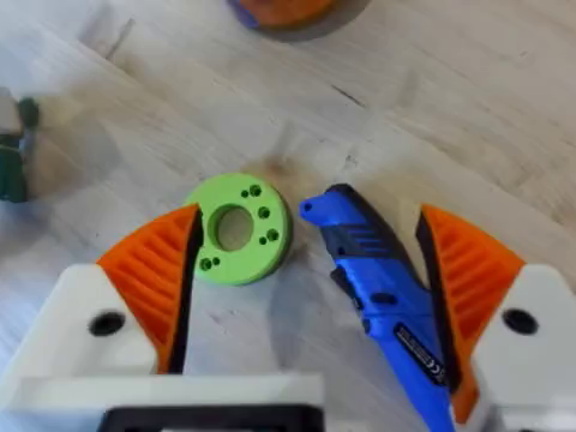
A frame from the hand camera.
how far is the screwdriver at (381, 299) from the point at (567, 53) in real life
I'd say 0.228 m.

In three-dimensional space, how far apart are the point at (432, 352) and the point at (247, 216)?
Around 0.162 m.

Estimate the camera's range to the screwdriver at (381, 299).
Estimated at 0.277 m.

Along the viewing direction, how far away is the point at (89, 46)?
Maybe 0.435 m.

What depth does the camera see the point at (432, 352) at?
0.258 m from the camera.

